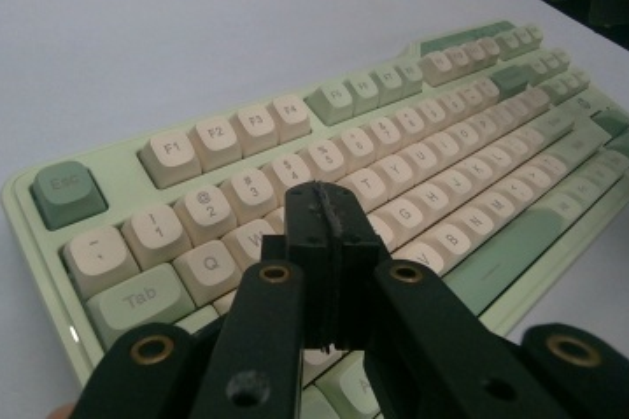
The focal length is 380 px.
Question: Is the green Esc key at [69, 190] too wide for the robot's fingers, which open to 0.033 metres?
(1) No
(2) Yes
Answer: 1

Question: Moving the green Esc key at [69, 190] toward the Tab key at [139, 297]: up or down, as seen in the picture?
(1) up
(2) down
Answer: 2

